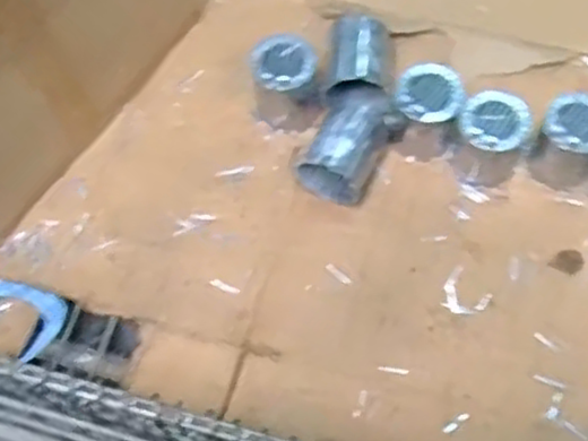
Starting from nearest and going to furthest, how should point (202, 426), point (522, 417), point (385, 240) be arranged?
point (202, 426)
point (522, 417)
point (385, 240)

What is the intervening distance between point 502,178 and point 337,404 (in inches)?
14.62

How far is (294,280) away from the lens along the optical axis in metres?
1.068

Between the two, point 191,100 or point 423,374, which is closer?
point 423,374

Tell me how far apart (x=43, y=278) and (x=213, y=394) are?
0.933 ft

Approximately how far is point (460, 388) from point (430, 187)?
0.276m

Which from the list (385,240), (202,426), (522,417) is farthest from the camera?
(385,240)

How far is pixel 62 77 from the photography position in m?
1.100

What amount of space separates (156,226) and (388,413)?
39.6 cm

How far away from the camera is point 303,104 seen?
1145 mm

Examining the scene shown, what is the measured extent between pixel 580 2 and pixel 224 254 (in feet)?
2.136

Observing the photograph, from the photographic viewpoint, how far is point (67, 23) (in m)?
1.042

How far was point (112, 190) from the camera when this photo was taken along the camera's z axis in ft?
3.732

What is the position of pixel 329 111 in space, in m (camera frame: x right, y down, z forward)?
(0.048, -0.147, 1.106)

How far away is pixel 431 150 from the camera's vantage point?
109.8cm

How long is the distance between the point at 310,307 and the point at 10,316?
391 mm

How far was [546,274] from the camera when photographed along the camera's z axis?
1048 mm

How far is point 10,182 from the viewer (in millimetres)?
1078

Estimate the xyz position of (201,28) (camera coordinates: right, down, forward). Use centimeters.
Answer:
(-13.7, -28.5, 122.7)

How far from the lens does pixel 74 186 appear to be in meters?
1.147

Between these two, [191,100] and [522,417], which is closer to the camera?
[522,417]

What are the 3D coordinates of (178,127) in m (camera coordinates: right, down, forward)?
(-0.164, -0.132, 1.167)

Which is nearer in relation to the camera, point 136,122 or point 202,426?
point 202,426
